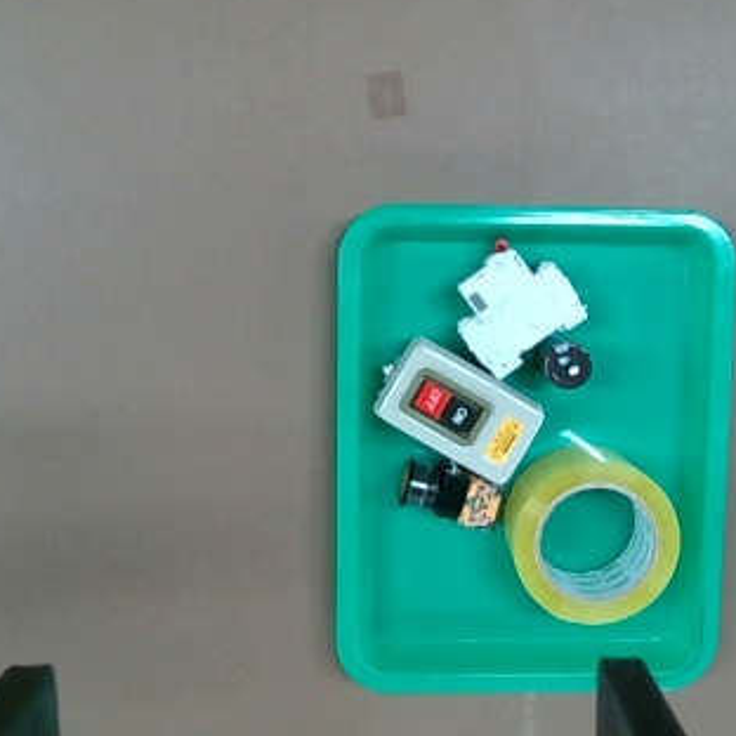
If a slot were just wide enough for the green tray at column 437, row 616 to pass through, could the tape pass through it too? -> yes
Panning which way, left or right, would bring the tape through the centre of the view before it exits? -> right
